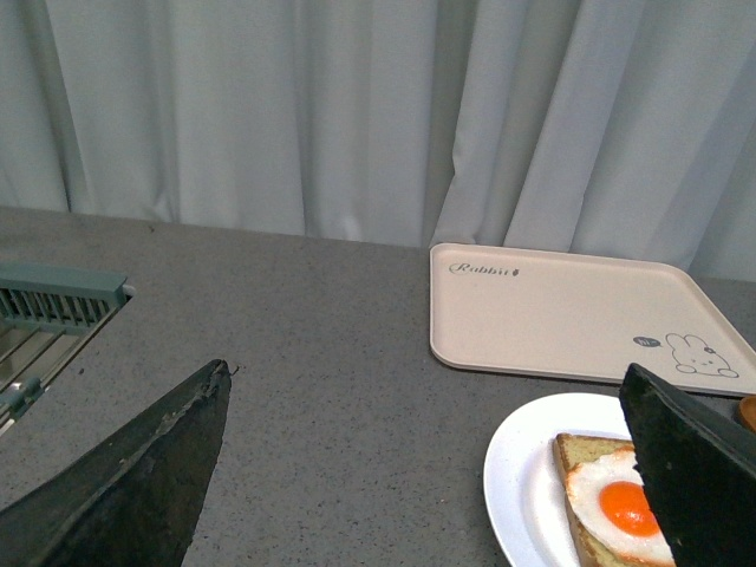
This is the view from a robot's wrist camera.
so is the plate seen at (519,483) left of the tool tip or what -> No.
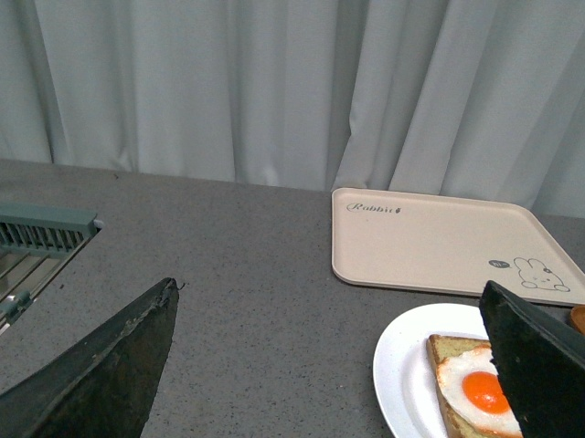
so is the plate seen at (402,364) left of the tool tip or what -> No.
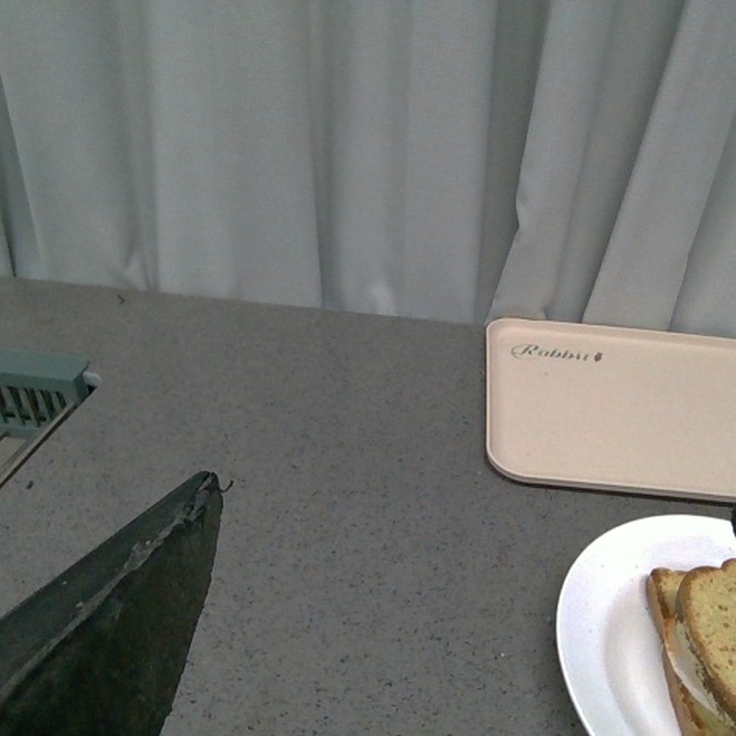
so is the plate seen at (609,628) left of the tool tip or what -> No.
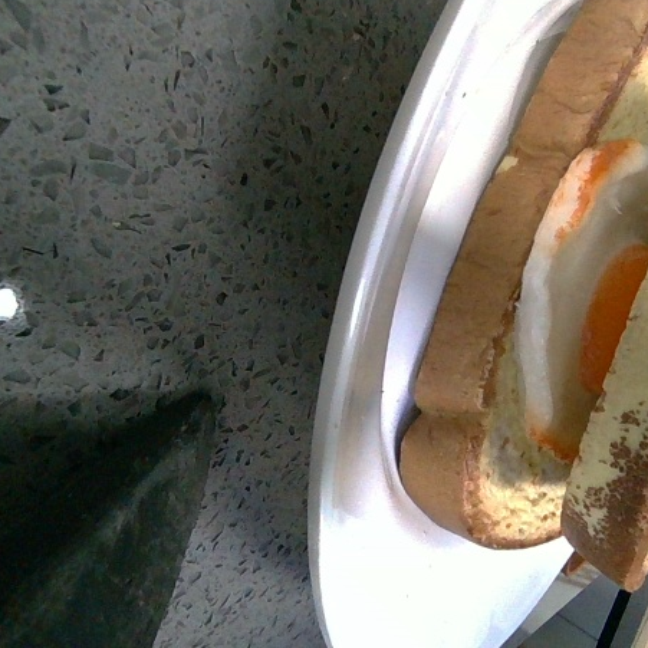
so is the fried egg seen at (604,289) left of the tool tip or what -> No.
